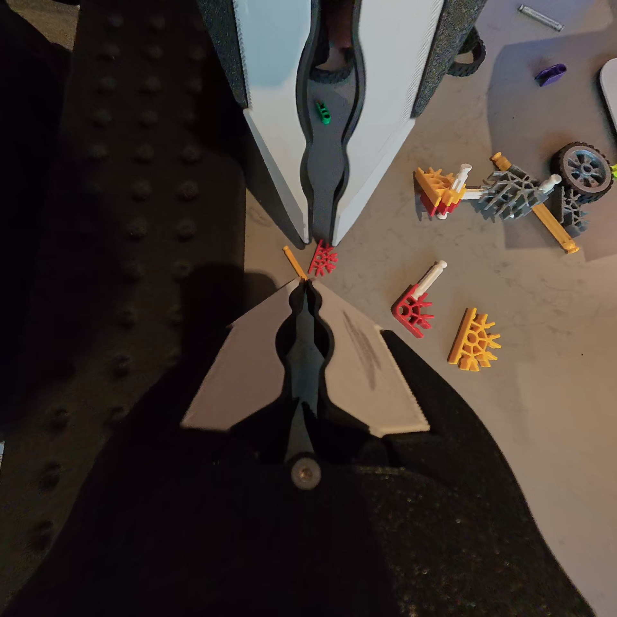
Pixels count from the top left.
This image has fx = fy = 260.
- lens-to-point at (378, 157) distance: 10.6cm
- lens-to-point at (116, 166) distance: 13.4cm
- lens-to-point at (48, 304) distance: 11.9cm
